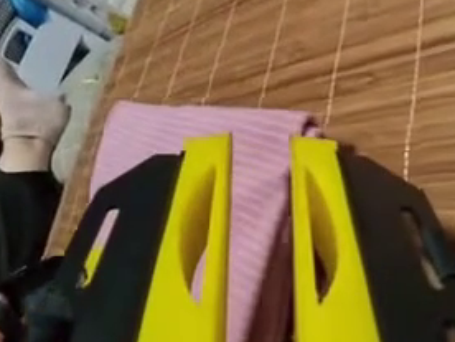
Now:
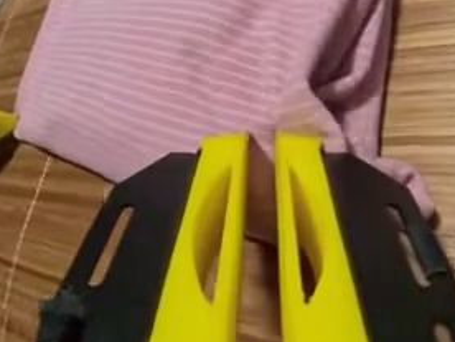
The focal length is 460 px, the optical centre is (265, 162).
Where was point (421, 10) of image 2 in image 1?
out of view
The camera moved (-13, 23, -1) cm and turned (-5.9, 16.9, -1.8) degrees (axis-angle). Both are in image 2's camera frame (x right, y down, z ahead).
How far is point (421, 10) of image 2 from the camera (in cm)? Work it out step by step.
In image 1: out of view, so can't triangulate
Depth by eye ≈ 20.8 cm
